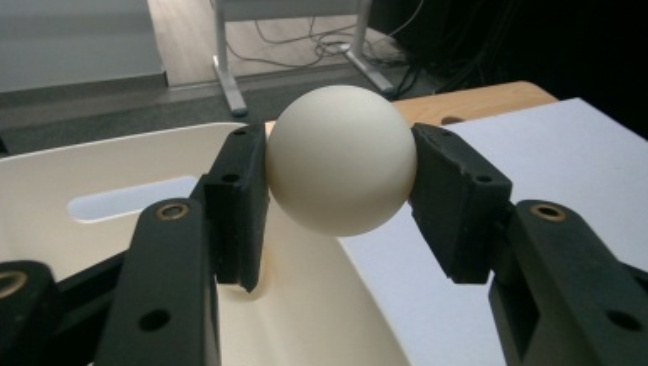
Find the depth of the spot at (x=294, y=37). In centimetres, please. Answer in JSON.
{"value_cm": 232.6}
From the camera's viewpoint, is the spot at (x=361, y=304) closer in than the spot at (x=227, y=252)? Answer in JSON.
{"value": false}
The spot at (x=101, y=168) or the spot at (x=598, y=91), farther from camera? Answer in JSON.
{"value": "spot at (x=598, y=91)"}
